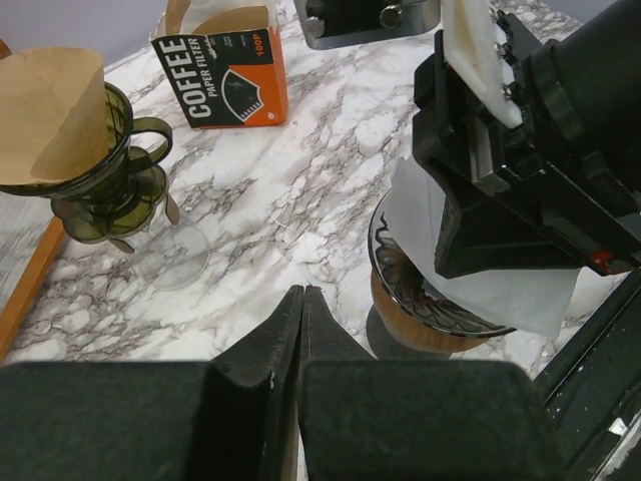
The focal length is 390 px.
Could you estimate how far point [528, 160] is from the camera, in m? About 0.107 metres from the camera.
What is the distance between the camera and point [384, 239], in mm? About 231 millimetres from the camera.
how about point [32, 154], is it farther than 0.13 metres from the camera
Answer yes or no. Yes.
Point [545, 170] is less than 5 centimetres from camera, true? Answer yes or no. No.
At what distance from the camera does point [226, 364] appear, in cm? 7.7 centimetres from the camera.
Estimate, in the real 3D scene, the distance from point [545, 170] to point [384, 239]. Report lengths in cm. I'd say 12.8 centimetres.
